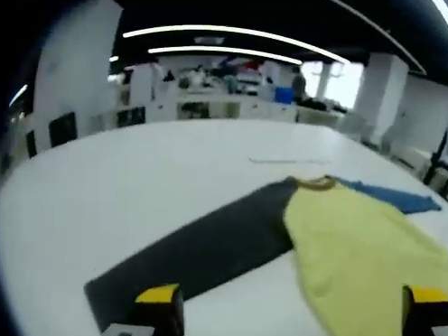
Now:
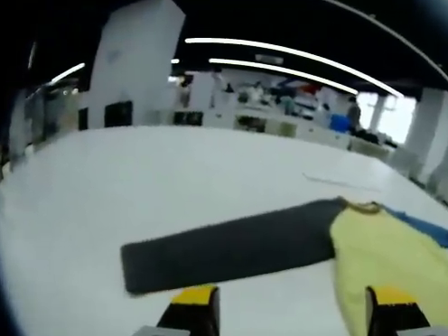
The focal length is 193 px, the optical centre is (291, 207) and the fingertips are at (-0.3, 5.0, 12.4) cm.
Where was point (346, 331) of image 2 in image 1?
[317, 323]
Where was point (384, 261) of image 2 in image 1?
[345, 240]
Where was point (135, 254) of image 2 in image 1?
[99, 287]
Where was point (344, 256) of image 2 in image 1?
[302, 241]
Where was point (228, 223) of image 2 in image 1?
[183, 229]
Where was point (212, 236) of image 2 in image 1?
[171, 247]
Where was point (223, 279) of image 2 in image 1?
[188, 294]
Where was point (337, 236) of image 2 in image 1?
[292, 220]
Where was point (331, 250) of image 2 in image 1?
[289, 238]
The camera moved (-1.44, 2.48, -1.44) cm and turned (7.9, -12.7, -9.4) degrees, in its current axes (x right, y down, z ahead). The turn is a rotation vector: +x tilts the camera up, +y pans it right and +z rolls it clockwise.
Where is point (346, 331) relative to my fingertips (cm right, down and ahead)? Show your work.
In image 1: (317, 323)
Lens distortion: too large to triangulate
Depth by eye ~ 18.2 cm
Right of the camera ~ 6.3 cm
Down from the camera ~ 14.2 cm
From the fingertips = (right, down, depth) - fingertips = (6.3, 14.2, 18.2) - (-0.3, 5.0, 12.4) = (6.6, 9.2, 5.8) cm
Is that point where the fingertips would close? no
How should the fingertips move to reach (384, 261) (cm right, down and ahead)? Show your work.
In image 1: (345, 240)
Lens distortion: too large to triangulate
Depth by eye ~ 30.0 cm
Right of the camera ~ 16.3 cm
Down from the camera ~ 9.4 cm
From the fingertips = (right, down, depth) - fingertips = (16.3, 9.4, 30.0) - (-0.3, 5.0, 12.4) = (16.6, 4.4, 17.6) cm
Is that point where the fingertips would close? no
